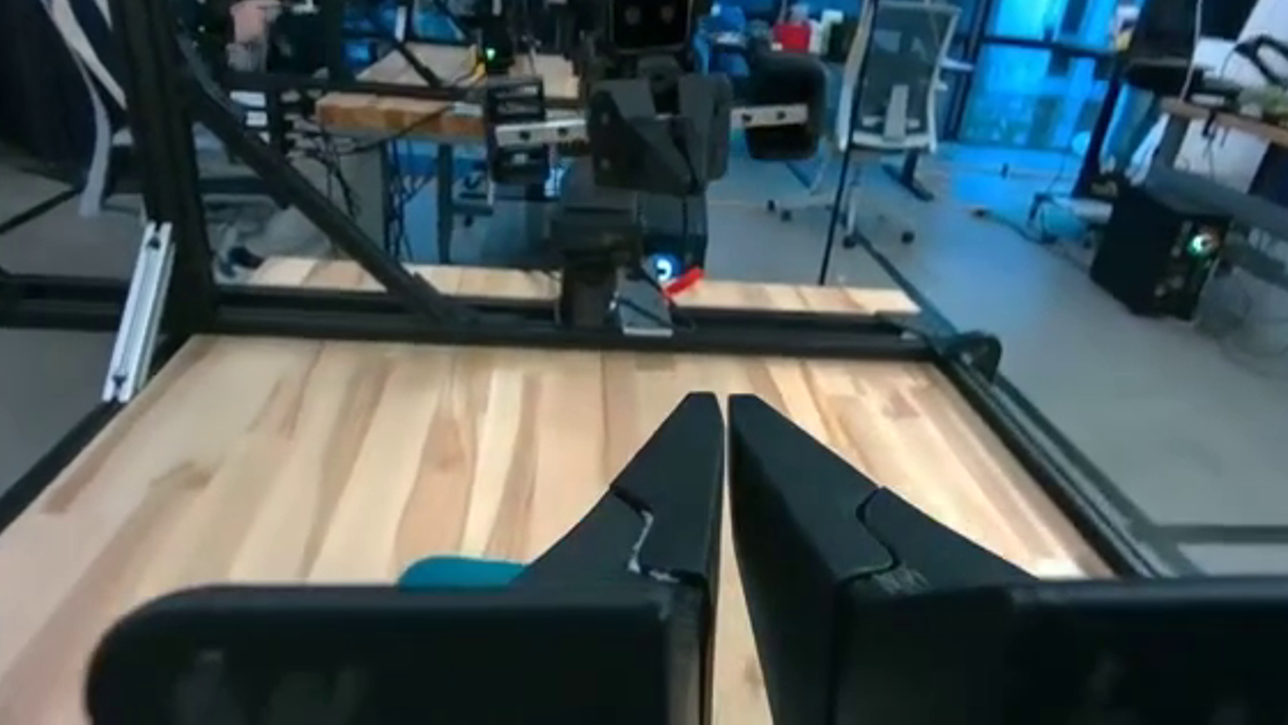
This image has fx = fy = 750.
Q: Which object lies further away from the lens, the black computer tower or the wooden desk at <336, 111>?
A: The black computer tower
